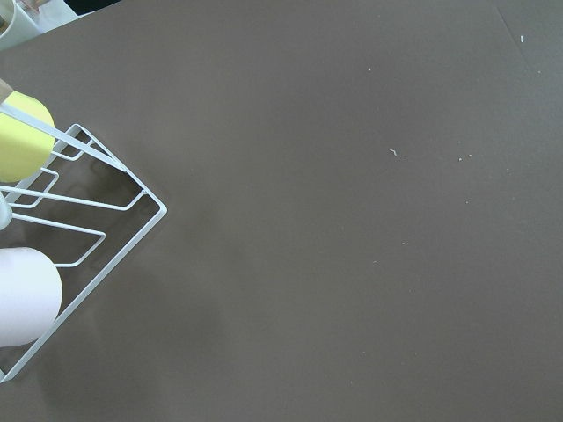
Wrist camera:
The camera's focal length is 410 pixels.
Distance (the surface at (521, 147), the surface at (483, 337)): 0.177 m.
line length the surface at (391, 31) to the surface at (312, 352): 0.323 m.
the surface at (483, 337) z-depth: 0.361 m.
estimated depth of the surface at (521, 147): 0.379 m.
the surface at (237, 200) range from camera: 0.405 m.
the surface at (237, 200) / the surface at (387, 280) distance: 0.162 m.
the surface at (391, 31) depth: 0.409 m.
measured depth of the surface at (312, 352): 0.377 m.
